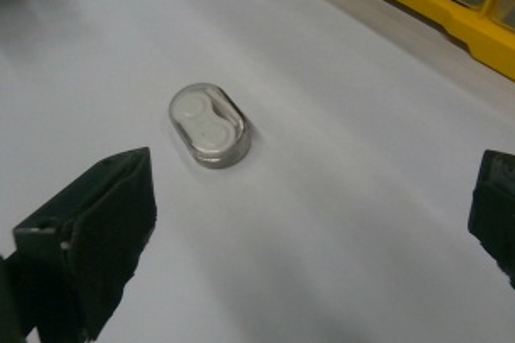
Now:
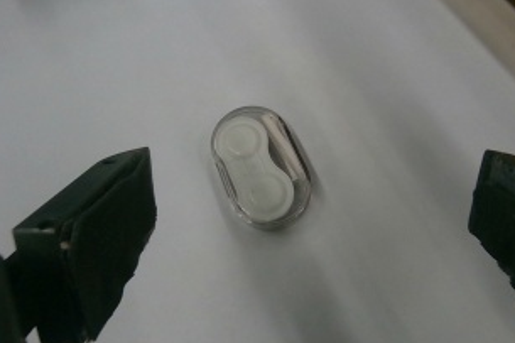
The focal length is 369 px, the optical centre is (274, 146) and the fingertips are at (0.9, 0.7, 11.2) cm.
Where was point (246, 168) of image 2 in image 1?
[197, 122]
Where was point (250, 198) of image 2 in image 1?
[202, 140]
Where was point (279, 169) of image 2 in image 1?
[222, 119]
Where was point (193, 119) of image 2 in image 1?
[154, 107]
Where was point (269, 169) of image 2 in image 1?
[214, 120]
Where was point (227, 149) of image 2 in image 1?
[181, 114]
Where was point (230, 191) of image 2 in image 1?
[186, 140]
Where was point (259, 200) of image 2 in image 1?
[209, 140]
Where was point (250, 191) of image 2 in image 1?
[202, 136]
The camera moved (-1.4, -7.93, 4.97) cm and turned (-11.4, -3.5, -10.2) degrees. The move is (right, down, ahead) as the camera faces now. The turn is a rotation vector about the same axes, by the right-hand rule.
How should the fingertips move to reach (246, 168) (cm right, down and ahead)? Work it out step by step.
In image 1: (197, 122)
Lens distortion: small
With the camera's turn undone = (197, 122) rotated by (11.4, 3.5, 10.2) degrees = (230, 35)
Parallax in y = 35 − 168 = -133 px
Pixels from centre = 35 − 146 = -111 px
Depth = (focal length × move down − pixels from centre × move ahead) ÷ parallax = (369 × (-7.93) − (-111) × 4.97) ÷ (-133) = (-2926.17 − (-551.67)) ÷ (-133) = -2374.5 ÷ (-133) = 17.9 cm
Right of the camera = (x − centre x) × depth ÷ focal length = (246 − 274) × 17.9 ÷ 369 = -1.4 cm
Down from the camera = (y − centre y) × depth ÷ focal length = (168 − 146) × 17.9 ÷ 369 = 1.1 cm
Offset = (right, down, depth) − fingertips = (-1.4, 1.1, 17.9) − (0.9, 0.7, 11.2) = (-2.3, 0.4, 6.7) cm
If I closed now, would that point be between the fingertips? no
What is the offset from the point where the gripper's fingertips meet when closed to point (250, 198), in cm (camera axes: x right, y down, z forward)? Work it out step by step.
In image 1: (202, 140)
Lens distortion: small
With the camera's turn undone = (202, 140) rotated by (11.4, 3.5, 10.2) degrees = (232, 55)
Parallax in y = 55 − 198 = -143 px
Pixels from centre = 55 − 146 = -91 px
Depth = (focal length × move down − pixels from centre × move ahead) ÷ parallax = (369 × (-7.93) − (-91) × 4.97) ÷ (-143) = (-2926.17 − (-452.27)) ÷ (-143) = -2473.9 ÷ (-143) = 17.3 cm
Right of the camera = (x − centre x) × depth ÷ focal length = (250 − 274) × 17.3 ÷ 369 = -1.1 cm
Down from the camera = (y − centre y) × depth ÷ focal length = (198 − 146) × 17.3 ÷ 369 = 2.4 cm
Offset = (right, down, depth) − fingertips = (-1.1, 2.4, 17.3) − (0.9, 0.7, 11.2) = (-2.0, 1.7, 6.1) cm
If I closed now, would that point be between the fingertips? no
